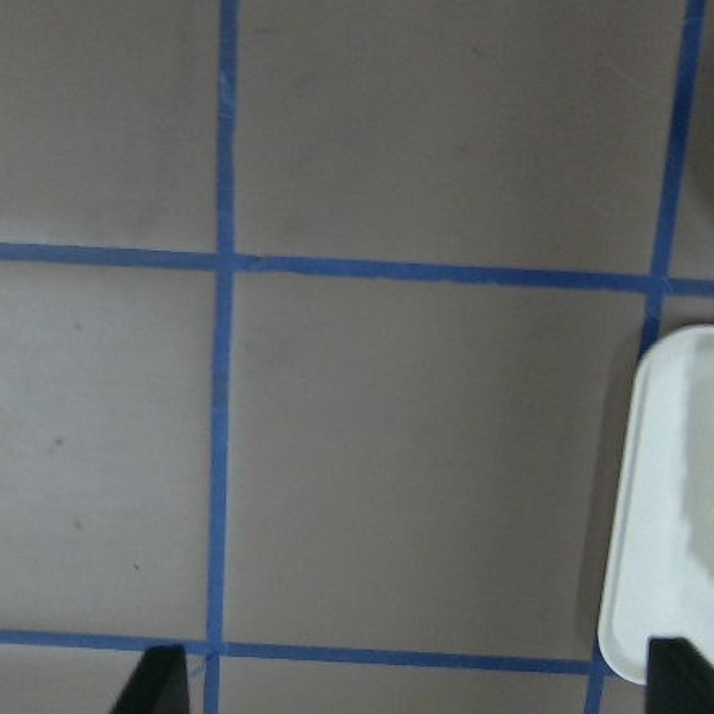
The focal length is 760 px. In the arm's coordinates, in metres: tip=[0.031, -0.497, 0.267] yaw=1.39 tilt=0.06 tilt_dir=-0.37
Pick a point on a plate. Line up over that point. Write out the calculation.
Plate: at (666, 589)
Going straight down, the gripper lands at: (386, 414)
Offset right in the picture ≈ 0.166 m
Offset up in the picture ≈ -0.112 m
Picture right, in the arm's axes = (cos(yaw), sin(yaw)) = (cos(1.39), sin(1.39)) = (0.180, 0.984)
Picture up, in the arm's axes = (-sin(yaw), cos(yaw)) = (-0.984, 0.180)
Move = offset right · picture right + offset up · picture up = 0.166 · (0.180, 0.984) + (-0.112) · (-0.984, 0.180) = (0.140, 0.143) m
New position = tip + move = (0.031, -0.497) + (0.140, 0.143) = (0.171, -0.354) m
Distance to move = √(0.140² + 0.143²) = 0.200 m
Already lined up (within 0.02 m)? 0.200 ≥ 0.02, so no
